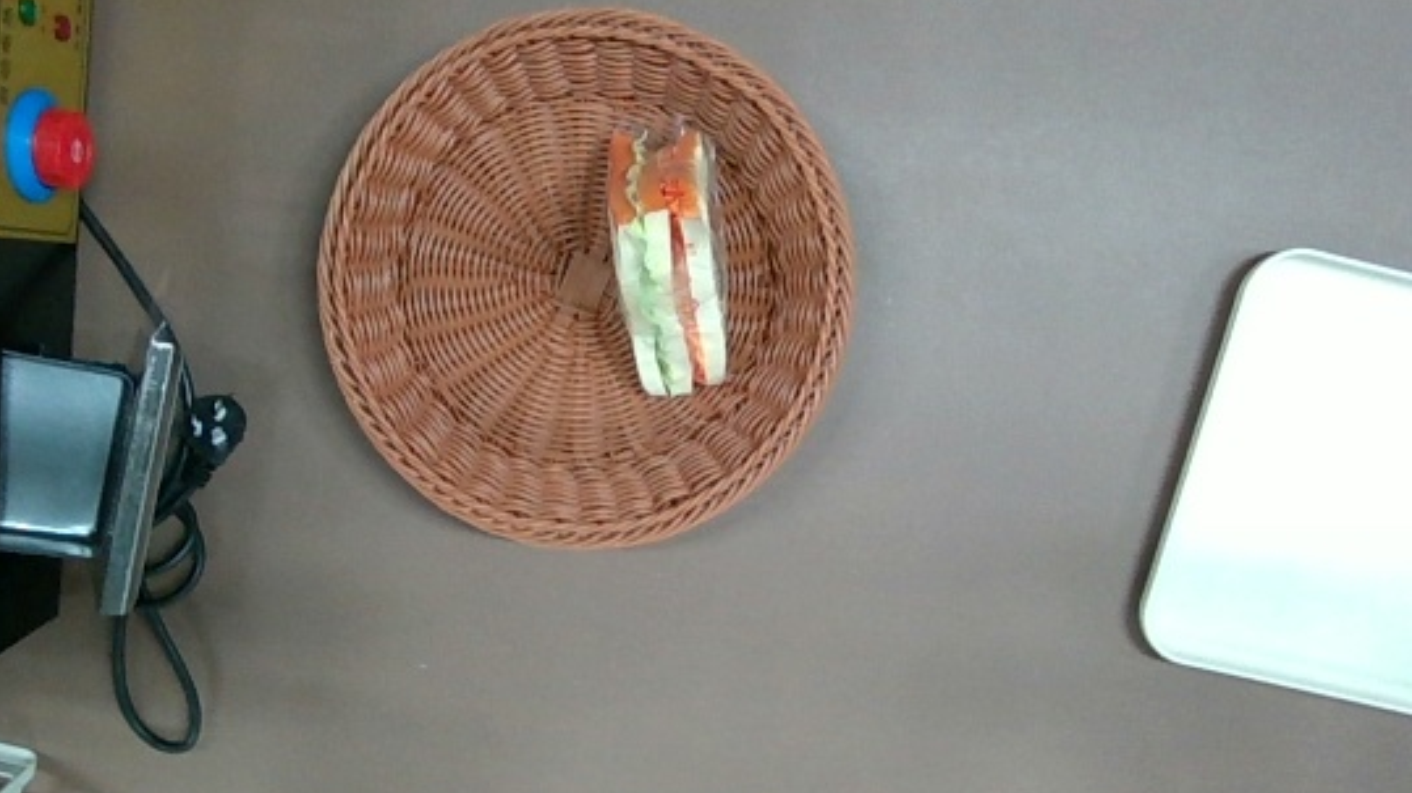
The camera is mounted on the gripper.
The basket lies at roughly 58.7 cm from the camera.
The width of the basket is 28.9 cm.
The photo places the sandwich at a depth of 49.2 cm.
